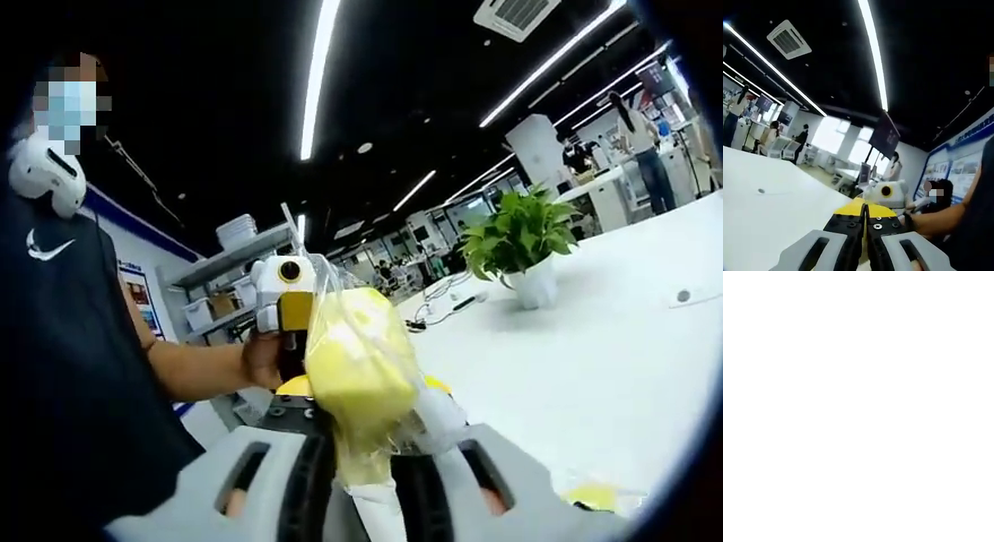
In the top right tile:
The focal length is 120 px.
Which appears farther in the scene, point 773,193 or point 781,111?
point 781,111

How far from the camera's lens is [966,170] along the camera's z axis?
1.278 meters

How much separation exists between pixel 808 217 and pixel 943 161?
3.168 meters

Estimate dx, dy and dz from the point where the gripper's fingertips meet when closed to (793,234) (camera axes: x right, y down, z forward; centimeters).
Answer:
(-24.6, 27.4, 14.4)

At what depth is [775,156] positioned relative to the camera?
233.0 centimetres

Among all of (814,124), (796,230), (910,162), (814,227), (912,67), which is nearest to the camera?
(796,230)

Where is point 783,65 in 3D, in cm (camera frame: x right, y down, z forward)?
(-236.4, -226.9, 272.5)

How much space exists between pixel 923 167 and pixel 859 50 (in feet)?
14.006

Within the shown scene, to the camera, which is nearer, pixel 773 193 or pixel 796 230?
pixel 796 230

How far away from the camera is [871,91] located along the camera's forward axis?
300.1 cm

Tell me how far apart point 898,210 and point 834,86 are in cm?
361.1

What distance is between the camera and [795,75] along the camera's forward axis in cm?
323.3

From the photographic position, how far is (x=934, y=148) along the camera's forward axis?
11.622 feet

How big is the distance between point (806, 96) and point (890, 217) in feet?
16.182

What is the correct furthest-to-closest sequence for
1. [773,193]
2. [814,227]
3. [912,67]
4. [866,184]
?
[912,67] → [866,184] → [773,193] → [814,227]

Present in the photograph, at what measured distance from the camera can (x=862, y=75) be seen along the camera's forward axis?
250.8cm

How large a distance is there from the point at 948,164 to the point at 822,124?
17.250 feet

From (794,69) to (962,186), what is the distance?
4.875m

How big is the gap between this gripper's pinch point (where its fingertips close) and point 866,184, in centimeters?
117.0

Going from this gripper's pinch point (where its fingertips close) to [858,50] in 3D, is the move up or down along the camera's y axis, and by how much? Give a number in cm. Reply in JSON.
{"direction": "up", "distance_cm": 167.2}

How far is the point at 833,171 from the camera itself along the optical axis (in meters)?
4.548

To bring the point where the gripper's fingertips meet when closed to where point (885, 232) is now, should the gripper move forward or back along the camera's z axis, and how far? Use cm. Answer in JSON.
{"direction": "back", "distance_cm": 6.7}

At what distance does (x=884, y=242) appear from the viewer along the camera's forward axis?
4.1 centimetres

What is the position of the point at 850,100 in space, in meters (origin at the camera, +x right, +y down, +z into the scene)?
(-0.276, -1.165, 3.825)

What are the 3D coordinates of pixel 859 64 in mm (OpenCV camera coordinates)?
(-5, -1514, 2201)

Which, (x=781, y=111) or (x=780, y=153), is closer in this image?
(x=780, y=153)

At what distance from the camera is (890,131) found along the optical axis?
123.8cm
